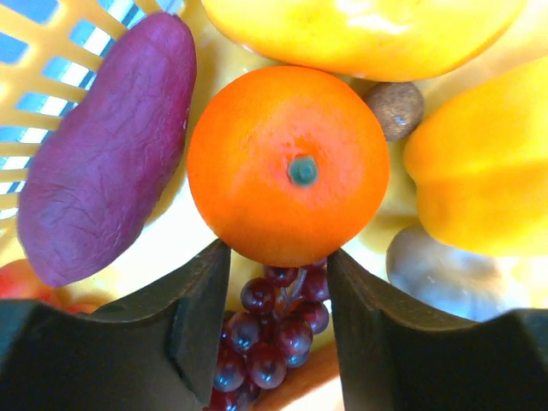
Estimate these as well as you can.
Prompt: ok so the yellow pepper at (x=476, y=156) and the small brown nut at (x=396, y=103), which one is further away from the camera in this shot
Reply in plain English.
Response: Given the yellow pepper at (x=476, y=156) and the small brown nut at (x=396, y=103), the farther one from the lens is the small brown nut.

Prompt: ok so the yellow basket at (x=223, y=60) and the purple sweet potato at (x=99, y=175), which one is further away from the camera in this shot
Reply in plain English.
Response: Given the yellow basket at (x=223, y=60) and the purple sweet potato at (x=99, y=175), the farther one from the lens is the yellow basket.

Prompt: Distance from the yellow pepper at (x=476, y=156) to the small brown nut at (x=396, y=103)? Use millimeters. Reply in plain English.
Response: The straight-line distance between the small brown nut at (x=396, y=103) and the yellow pepper at (x=476, y=156) is 40mm.

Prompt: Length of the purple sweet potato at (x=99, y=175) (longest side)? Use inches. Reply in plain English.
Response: At its longest, the purple sweet potato at (x=99, y=175) measures roughly 4.3in.

